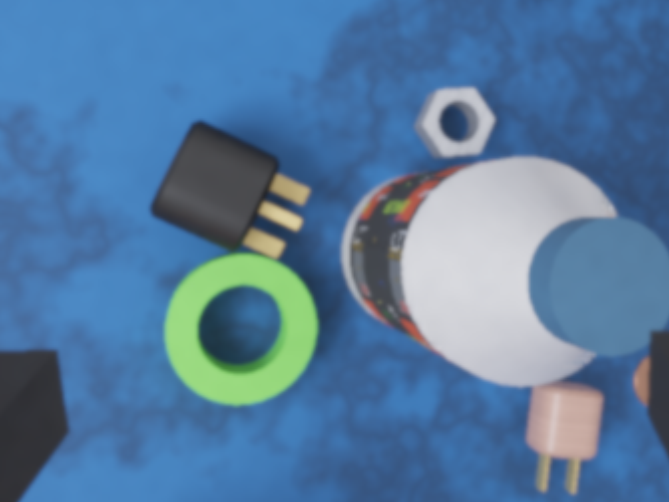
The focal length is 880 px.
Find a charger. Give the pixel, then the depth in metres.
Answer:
(224, 189), 0.296 metres

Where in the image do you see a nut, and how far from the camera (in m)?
(473, 115), 0.343 m

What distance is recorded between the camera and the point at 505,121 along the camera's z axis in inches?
13.92

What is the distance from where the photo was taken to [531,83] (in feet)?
1.164

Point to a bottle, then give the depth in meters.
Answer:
(509, 268), 0.206 meters

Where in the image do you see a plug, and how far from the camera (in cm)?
(563, 426), 33.9 cm

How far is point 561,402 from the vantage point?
1.110 feet

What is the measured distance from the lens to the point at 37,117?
0.325 metres

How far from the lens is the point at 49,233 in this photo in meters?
0.328

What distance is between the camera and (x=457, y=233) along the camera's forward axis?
0.728ft

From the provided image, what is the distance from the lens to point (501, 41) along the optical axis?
35.2cm
